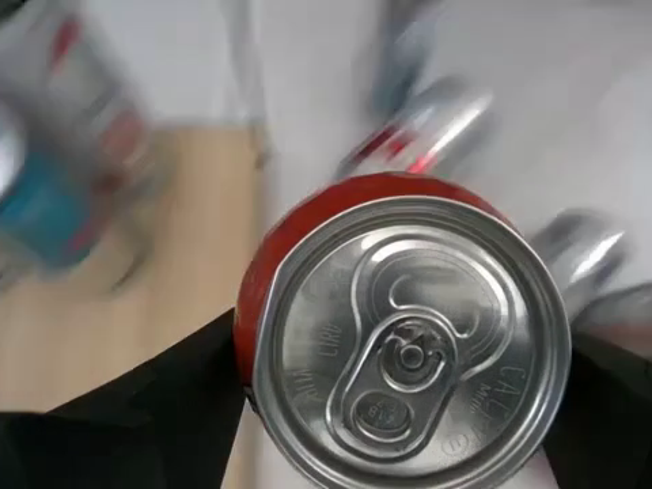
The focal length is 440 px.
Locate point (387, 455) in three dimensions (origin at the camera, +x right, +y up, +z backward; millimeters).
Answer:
(10, -36, -73)

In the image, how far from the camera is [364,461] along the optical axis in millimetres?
73

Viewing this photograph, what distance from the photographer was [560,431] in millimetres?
81

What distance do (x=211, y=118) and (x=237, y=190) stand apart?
105mm

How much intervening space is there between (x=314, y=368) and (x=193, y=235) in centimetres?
23.9

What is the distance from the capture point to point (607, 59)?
41.0cm

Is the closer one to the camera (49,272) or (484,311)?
(484,311)

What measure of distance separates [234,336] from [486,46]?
417mm

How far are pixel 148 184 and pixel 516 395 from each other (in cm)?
26.6

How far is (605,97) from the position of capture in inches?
15.66

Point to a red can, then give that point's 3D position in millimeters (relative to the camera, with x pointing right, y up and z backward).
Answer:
(404, 338), at (13, -16, -73)

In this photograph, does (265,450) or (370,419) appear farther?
(265,450)

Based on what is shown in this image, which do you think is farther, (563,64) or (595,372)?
(563,64)

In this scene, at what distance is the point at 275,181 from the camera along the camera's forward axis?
0.361 meters

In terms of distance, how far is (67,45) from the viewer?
17.7cm

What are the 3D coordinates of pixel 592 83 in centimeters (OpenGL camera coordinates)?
(24.7, 14.9, -40.1)

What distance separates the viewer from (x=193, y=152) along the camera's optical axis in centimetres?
31.4

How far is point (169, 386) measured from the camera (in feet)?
0.216
